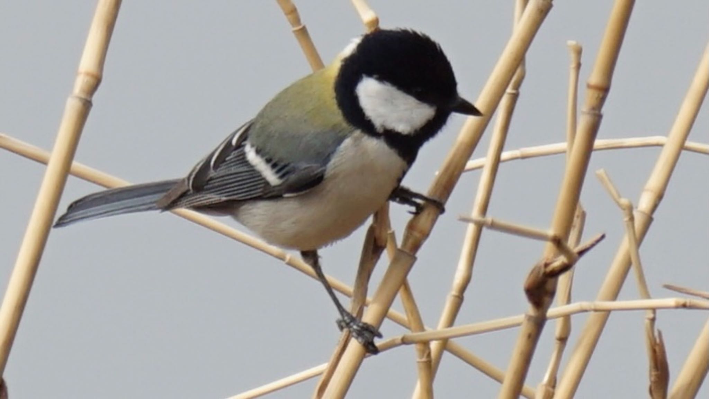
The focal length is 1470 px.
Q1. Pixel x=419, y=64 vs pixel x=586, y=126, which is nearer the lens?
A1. pixel x=586, y=126

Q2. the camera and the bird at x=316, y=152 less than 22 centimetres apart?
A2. no

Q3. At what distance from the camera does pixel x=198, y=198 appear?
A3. approximately 46.9 centimetres

